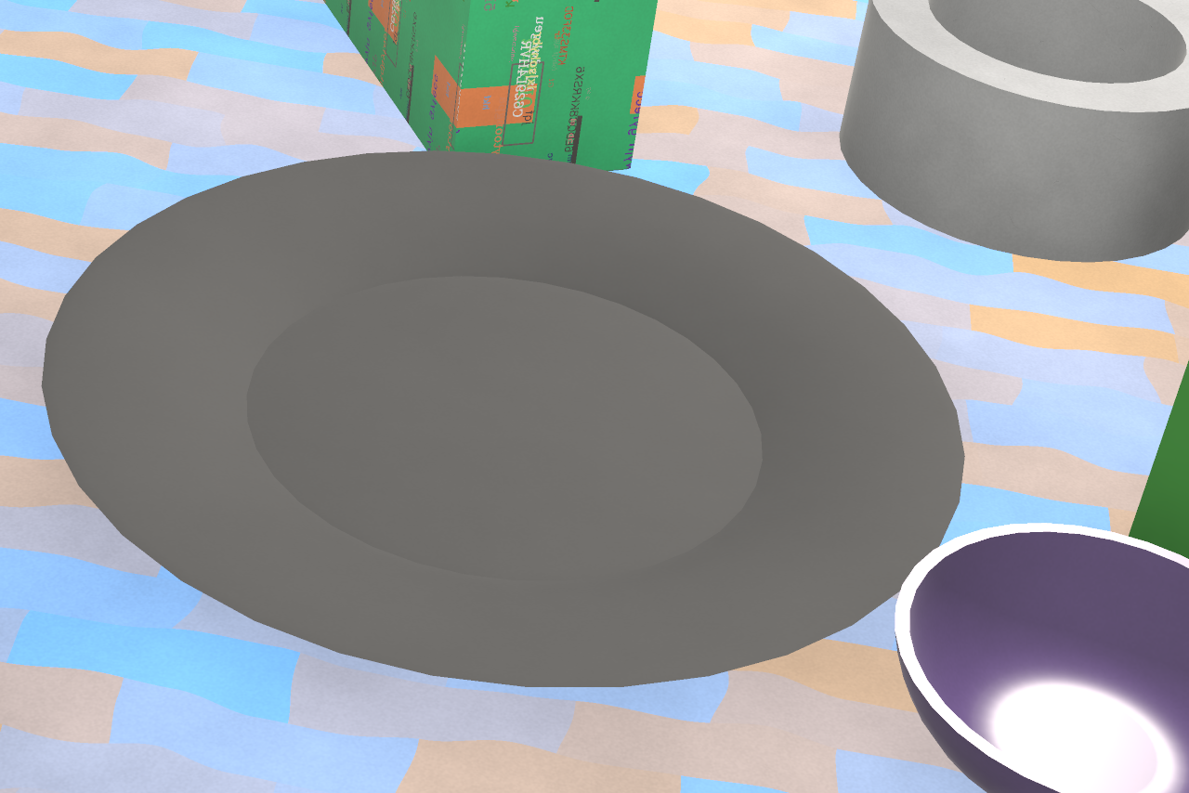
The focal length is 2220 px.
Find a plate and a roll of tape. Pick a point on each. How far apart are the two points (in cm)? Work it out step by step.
Plate: at (503, 419), depth: about 52.3 cm
Roll of tape: at (1025, 128), depth: about 60.8 cm
Gap in the image plane: about 16.0 cm
Depth gap = 60.8 - 52.3 = 8.5 cm
Straight-line distance = sqrt(gap in the image plane^2 + depth gap^2) = sqrt(16.0^2 + 8.5^2) = 18.1 cm
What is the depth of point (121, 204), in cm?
58.7
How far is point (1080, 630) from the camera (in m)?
0.478
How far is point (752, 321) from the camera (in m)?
0.563
